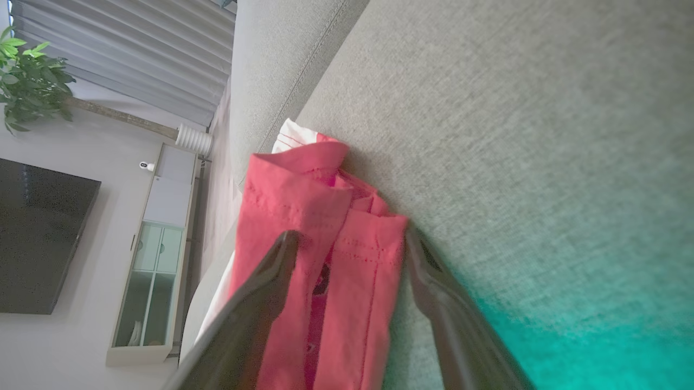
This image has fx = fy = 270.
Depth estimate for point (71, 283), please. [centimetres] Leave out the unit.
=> 186.4
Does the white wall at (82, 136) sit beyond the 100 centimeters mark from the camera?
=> yes
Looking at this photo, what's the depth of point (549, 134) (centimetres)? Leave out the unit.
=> 6.5
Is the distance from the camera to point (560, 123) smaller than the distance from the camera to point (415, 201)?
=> yes
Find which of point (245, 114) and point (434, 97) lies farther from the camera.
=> point (245, 114)
